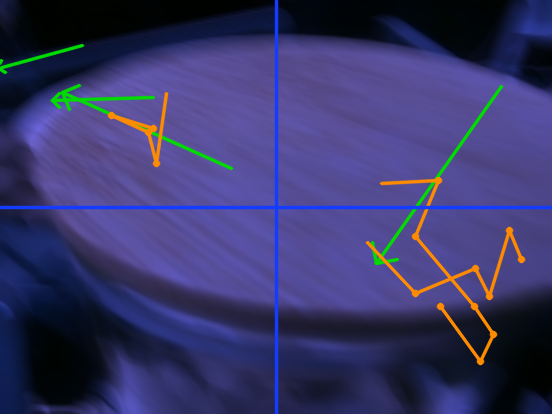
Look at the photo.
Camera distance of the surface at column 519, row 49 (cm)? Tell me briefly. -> It's roughly 159.6 cm from the lens.
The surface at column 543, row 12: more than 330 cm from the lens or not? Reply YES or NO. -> NO.
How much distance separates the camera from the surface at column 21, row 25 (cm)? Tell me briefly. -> 18.7 cm.
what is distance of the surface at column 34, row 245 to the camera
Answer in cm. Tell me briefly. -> Maybe 22.1 cm.
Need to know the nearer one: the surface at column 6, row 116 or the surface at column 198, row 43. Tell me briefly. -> Should be the surface at column 6, row 116.
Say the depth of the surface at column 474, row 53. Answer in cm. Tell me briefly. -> 179.5 cm or so.
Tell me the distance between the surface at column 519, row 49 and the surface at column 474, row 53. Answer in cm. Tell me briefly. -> My estimate is 21.9 cm.
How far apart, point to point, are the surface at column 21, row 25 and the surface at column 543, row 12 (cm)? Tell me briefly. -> I get 170.8 cm.
